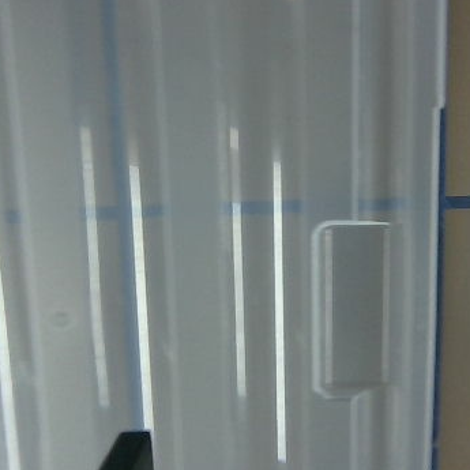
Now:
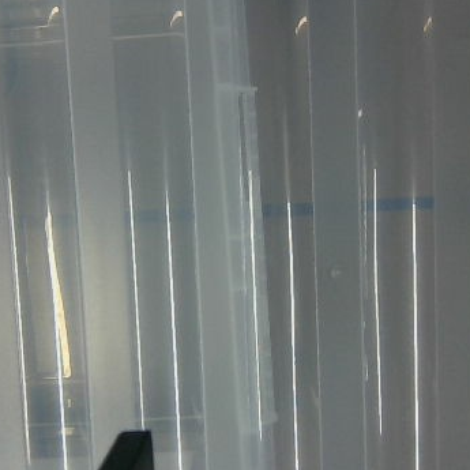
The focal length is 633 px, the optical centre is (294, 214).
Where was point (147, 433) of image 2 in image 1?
on the gripper
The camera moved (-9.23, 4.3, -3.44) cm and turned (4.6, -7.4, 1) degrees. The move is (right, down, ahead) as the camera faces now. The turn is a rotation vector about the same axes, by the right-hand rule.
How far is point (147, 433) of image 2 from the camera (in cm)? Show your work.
Same point in image 1: it moves with the camera, so can't triangulate
Estimated depth ~ 15.3 cm
